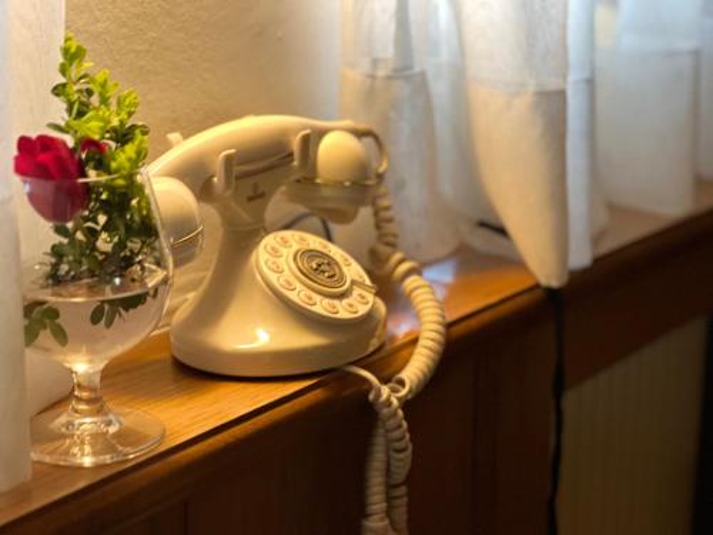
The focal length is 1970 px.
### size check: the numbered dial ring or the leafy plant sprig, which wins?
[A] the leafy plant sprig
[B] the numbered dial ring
A

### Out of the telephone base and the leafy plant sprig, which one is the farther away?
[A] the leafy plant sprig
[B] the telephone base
B

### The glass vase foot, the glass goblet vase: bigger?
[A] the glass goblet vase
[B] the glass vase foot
A

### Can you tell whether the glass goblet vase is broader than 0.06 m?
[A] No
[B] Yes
B

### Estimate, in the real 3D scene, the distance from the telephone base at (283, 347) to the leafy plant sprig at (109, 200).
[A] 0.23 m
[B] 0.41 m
A

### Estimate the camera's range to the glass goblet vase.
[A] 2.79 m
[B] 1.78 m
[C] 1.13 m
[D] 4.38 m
C

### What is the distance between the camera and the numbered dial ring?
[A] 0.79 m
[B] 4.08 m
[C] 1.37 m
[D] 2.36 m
C

